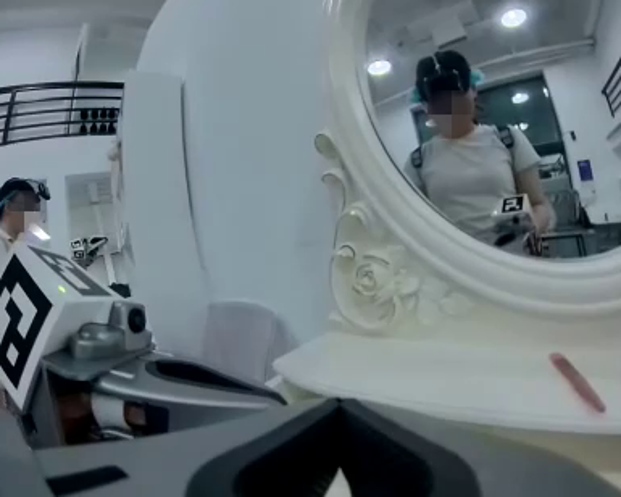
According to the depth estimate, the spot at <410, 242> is 27.5 centimetres from the camera.
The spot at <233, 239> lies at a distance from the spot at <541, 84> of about 74.9 centimetres.
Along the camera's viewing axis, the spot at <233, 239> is 72.5 centimetres out.
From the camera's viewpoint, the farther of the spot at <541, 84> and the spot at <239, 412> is the spot at <541, 84>.
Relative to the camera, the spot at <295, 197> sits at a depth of 50.1 centimetres.
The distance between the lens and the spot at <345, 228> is 35.7 centimetres.
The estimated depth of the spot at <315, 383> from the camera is 25.3 centimetres.
